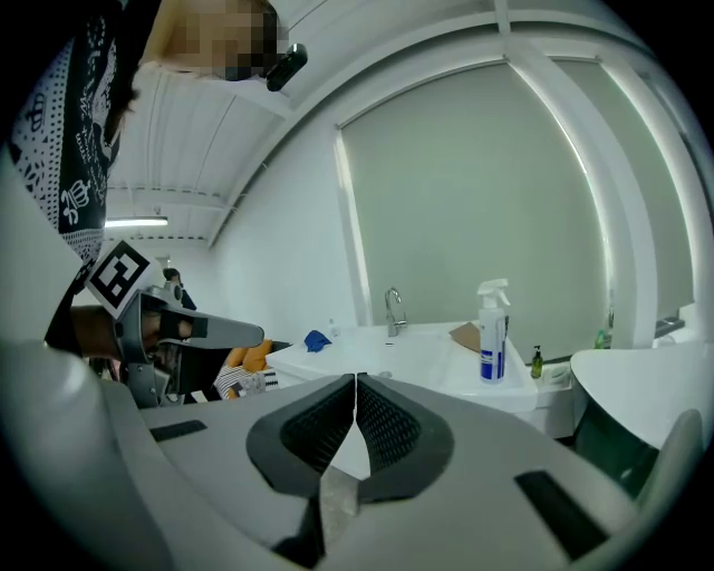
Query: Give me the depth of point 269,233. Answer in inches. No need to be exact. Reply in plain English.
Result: From the viewpoint of this photo, point 269,233 is 62 in away.
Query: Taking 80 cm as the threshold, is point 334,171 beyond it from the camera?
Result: Yes
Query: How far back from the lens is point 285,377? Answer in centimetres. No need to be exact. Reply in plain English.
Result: The z-distance from the camera to point 285,377 is 73 cm.
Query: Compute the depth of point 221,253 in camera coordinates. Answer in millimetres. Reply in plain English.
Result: The z-distance from the camera to point 221,253 is 2714 mm.
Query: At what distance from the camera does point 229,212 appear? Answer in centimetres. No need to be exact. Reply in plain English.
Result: Measured from the camera, point 229,212 is 225 cm away.
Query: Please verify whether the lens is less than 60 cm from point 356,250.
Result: No
